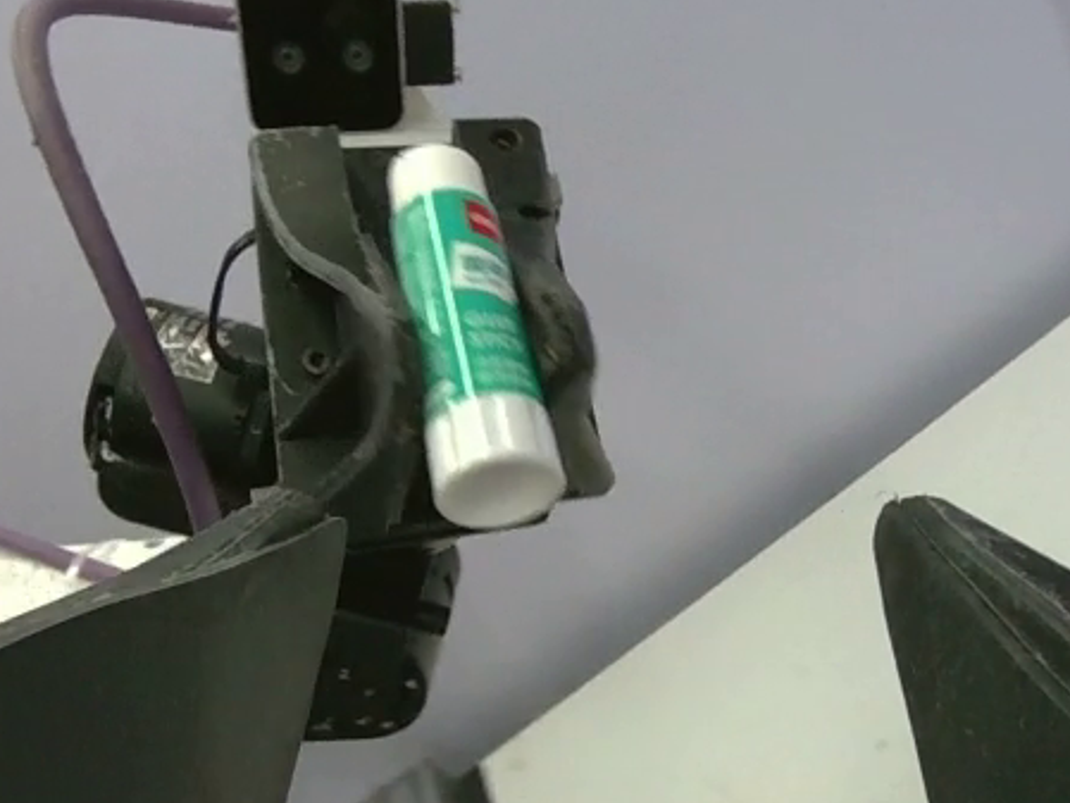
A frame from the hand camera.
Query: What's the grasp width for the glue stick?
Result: 0.7 inches
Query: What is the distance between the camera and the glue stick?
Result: 6.0 inches
